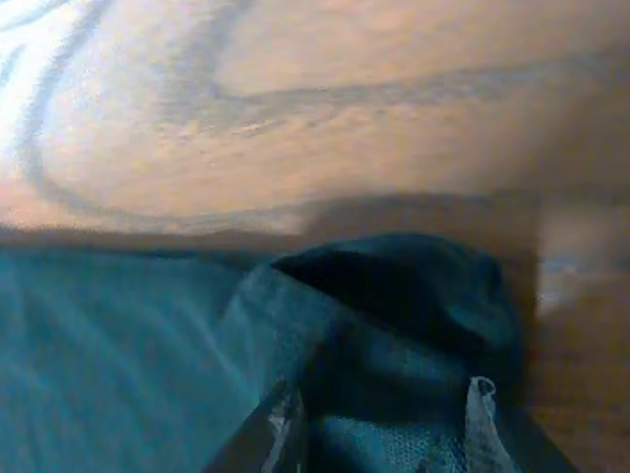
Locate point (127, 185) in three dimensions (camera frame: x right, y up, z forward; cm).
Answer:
(-5.5, 1.6, 18.1)

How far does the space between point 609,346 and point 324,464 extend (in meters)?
0.057

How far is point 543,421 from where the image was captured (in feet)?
0.303

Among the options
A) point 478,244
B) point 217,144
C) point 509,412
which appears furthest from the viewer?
point 217,144

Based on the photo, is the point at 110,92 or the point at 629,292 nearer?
the point at 629,292

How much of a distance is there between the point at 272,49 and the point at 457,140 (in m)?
0.054

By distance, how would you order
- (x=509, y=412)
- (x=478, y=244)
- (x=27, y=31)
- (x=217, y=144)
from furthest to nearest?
(x=27, y=31) > (x=217, y=144) > (x=478, y=244) > (x=509, y=412)

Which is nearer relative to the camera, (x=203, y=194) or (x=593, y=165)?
(x=593, y=165)

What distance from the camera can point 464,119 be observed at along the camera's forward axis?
0.098 m

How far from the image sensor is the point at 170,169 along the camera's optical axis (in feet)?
0.539

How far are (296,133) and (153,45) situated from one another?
64mm

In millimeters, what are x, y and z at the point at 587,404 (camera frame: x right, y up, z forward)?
(43, -26, 87)

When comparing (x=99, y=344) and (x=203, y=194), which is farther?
(x=99, y=344)

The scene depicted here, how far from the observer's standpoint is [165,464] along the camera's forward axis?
16.8cm

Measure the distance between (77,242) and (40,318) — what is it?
0.031 metres

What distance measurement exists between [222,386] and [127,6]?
113 millimetres

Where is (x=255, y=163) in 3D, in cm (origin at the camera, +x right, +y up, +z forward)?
(-1.4, 1.7, 13.9)

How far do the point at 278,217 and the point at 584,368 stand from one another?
7.3cm

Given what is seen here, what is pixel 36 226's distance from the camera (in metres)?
0.230

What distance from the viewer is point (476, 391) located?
0.284 ft

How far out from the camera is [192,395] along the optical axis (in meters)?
0.156

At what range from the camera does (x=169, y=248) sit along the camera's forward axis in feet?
0.550

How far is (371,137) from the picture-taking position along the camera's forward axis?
0.113m
